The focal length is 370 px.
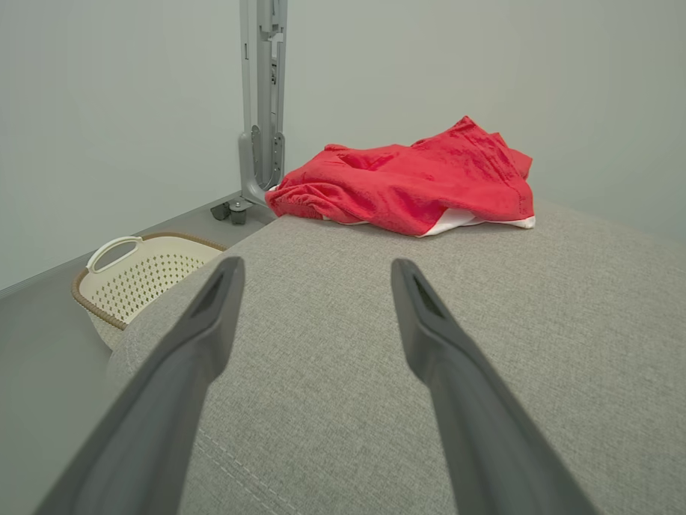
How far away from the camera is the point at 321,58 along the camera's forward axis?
2.955 ft

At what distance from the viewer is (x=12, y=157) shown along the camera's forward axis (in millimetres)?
545

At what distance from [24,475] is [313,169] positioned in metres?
0.55

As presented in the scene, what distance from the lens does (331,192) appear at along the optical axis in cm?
40.0

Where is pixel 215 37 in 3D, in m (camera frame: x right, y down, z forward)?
(-0.289, -0.503, 0.791)

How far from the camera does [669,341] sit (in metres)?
0.28

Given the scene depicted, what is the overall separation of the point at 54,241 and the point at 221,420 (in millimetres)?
663

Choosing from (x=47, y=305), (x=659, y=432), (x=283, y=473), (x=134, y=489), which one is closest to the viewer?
(x=134, y=489)

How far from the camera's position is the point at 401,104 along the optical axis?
853mm

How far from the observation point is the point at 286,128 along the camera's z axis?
1048 mm

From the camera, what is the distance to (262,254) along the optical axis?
1.151 ft

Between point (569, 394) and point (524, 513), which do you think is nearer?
point (524, 513)

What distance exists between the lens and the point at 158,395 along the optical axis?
6.2 cm

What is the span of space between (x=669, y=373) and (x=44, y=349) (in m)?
0.82

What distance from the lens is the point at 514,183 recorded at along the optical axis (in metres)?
0.41

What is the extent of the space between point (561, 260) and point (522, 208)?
71 mm

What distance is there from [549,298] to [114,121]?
0.77 metres

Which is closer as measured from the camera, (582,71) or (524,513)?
(524,513)

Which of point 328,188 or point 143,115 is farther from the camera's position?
point 143,115

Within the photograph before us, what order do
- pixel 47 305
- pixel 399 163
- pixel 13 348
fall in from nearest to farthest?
pixel 399 163
pixel 13 348
pixel 47 305

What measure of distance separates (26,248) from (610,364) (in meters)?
0.85

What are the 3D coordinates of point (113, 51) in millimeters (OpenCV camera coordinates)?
(-422, -382, 617)

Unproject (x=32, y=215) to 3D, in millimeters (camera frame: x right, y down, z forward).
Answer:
(-567, -77, 603)
